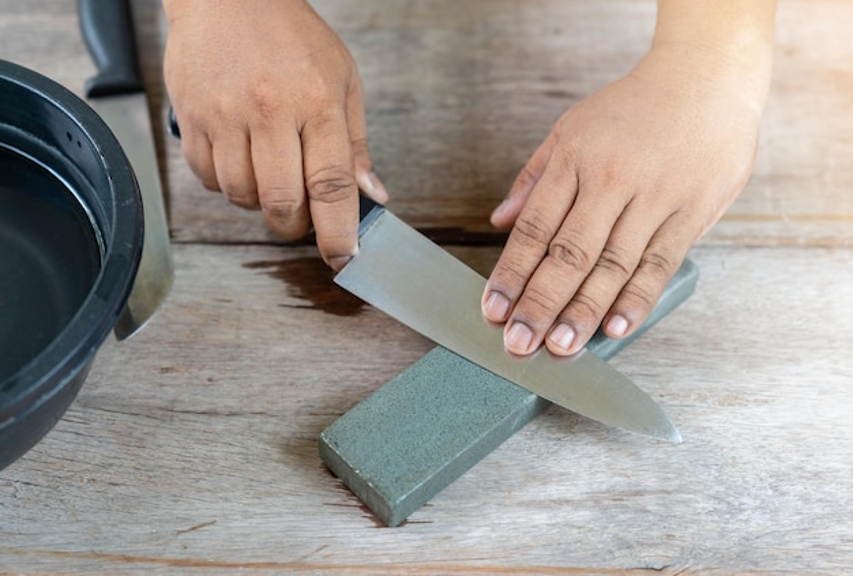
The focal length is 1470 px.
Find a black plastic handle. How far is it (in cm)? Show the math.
Position in the image: (364, 200)
Edge pixels: (171, 121), (378, 214)
Apparent size = √((378 − 171)² + (214 − 121)²) = 227 px
Real size ≈ 11.0 cm
Depth = focal length × real size ÷ apparent size = 1470 × 11.0 ÷ 227 = 71.2 cm
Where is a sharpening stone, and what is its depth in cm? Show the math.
Position in the image: (443, 421)
Edge pixels: (337, 475), (696, 279)
Apparent size = √((696 − 337)² + (475 − 279)²) = 409 px
Real size ≈ 18.3 cm
Depth = focal length × real size ÷ apparent size = 1470 × 18.3 ÷ 409 = 65.8 cm
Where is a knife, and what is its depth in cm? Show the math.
Position in the image: (477, 339)
Edge pixels: (360, 247), (679, 440)
Apparent size = √((679 − 360)² + (440 − 247)²) = 373 px
Real size ≈ 17.7 cm
Depth = focal length × real size ÷ apparent size = 1470 × 17.7 ÷ 373 = 69.8 cm
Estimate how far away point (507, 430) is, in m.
0.67
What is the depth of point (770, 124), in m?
0.82
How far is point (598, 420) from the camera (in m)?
0.68
